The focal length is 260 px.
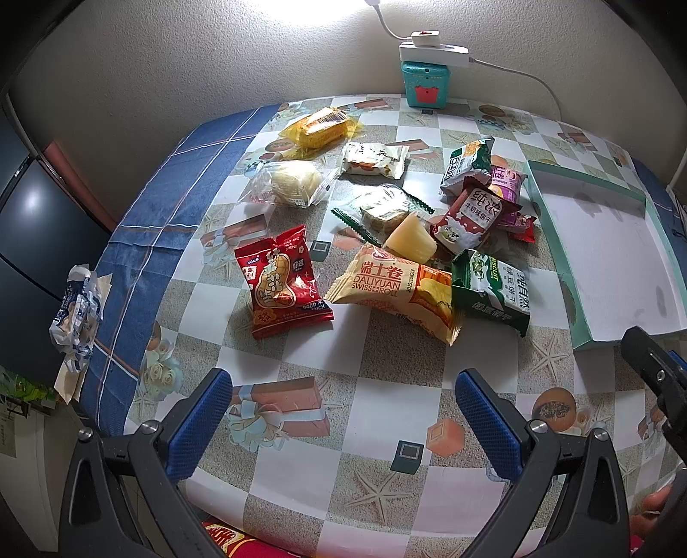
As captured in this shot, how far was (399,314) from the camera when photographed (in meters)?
0.213

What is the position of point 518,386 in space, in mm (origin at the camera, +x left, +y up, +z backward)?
(-144, -75, -170)

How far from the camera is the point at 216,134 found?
45.9 centimetres

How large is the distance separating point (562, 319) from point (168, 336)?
408mm

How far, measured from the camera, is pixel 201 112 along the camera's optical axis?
1.603ft

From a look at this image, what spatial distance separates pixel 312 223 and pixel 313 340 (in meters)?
0.131

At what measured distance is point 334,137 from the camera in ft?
1.097

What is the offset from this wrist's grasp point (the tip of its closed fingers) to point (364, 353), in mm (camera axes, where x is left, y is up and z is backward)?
(-18, -12, -78)

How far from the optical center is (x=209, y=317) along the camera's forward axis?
0.815 ft

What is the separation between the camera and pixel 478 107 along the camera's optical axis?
35.4cm

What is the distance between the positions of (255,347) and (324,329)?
0.217 ft

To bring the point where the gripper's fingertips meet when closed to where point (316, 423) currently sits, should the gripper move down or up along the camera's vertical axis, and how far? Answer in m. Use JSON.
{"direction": "down", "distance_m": 0.065}

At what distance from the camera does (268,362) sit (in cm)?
21.7

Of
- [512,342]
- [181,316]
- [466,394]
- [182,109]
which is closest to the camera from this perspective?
[466,394]

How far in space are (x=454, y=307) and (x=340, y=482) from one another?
16.0 centimetres

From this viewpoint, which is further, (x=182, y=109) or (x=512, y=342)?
(x=182, y=109)

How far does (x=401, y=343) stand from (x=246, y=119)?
556 millimetres

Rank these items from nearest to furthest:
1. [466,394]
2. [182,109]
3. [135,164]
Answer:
1. [466,394]
2. [182,109]
3. [135,164]

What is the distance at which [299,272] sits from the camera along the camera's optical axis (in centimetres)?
23.0

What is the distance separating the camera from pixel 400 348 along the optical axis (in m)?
0.205

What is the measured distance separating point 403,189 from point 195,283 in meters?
0.264

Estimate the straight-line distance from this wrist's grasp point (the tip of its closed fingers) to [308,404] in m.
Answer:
0.088

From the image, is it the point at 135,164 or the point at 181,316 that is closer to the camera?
the point at 181,316

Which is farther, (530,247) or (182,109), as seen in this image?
(182,109)

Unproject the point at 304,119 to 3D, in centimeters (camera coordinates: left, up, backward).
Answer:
(5.4, 25.4, -31.6)

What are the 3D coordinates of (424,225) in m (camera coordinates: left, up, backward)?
(-0.084, 0.070, -0.254)

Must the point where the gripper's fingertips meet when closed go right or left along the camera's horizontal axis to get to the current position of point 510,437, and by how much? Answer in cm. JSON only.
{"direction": "right", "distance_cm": 5.2}
